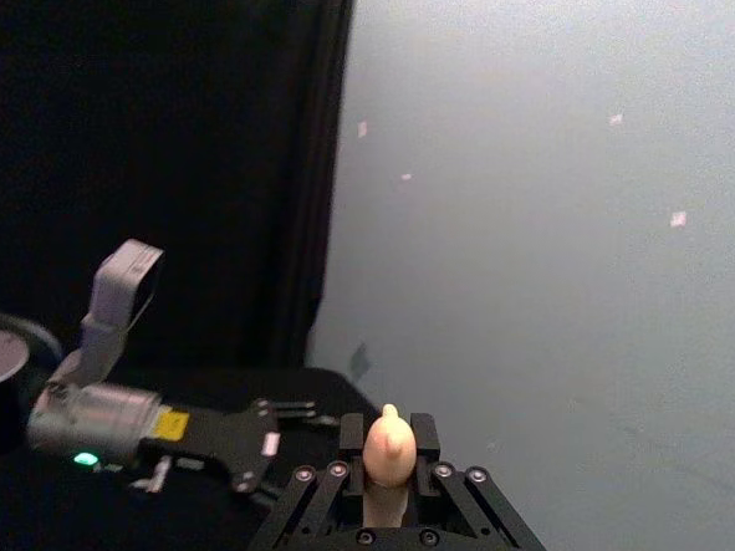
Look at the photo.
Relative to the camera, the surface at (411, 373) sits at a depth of 0.719 m.
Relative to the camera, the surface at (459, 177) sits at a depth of 0.650 m.
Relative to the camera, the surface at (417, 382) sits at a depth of 0.705 m.
